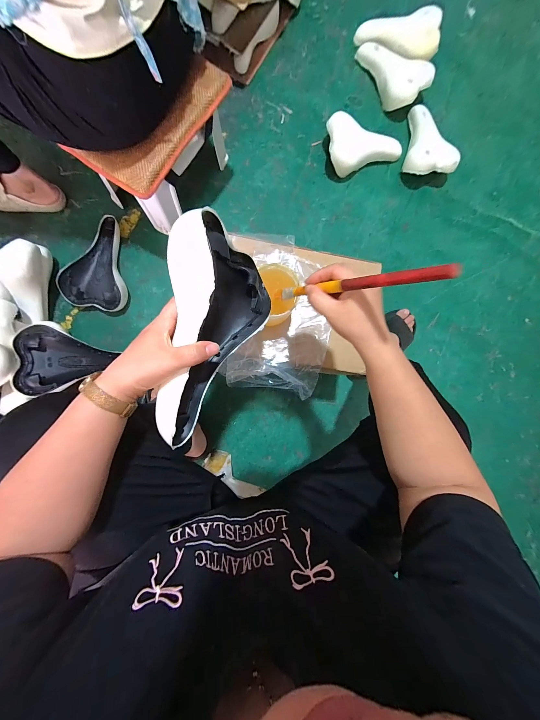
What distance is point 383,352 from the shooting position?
0.956ft

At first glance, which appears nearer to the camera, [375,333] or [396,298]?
[375,333]

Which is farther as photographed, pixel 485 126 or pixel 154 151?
pixel 485 126

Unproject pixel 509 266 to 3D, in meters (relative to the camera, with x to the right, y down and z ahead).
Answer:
(0.806, -0.314, 0.842)

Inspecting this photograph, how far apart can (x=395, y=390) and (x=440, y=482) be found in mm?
106

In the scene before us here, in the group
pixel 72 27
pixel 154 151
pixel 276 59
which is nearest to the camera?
pixel 72 27

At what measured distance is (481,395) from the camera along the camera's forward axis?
2.701 ft

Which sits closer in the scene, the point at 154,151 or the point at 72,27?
the point at 72,27

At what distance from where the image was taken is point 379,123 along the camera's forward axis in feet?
2.723

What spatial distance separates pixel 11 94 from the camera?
40.3cm

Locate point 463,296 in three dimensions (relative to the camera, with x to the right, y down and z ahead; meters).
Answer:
(0.645, -0.213, 0.836)

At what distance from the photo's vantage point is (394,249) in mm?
806

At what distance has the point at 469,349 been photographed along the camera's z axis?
2.701 feet

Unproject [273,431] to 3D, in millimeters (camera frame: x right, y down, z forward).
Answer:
(10, 216, 753)

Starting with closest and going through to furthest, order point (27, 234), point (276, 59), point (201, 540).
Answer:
point (201, 540)
point (27, 234)
point (276, 59)

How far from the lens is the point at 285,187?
2.533 feet

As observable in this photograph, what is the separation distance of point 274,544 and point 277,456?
519 millimetres

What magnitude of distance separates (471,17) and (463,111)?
1.057ft

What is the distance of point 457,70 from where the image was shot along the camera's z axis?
83.0cm

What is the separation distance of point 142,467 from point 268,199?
0.783 m

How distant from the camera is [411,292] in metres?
0.832

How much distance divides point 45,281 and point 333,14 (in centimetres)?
121.8

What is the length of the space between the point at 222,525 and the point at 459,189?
116.4 centimetres
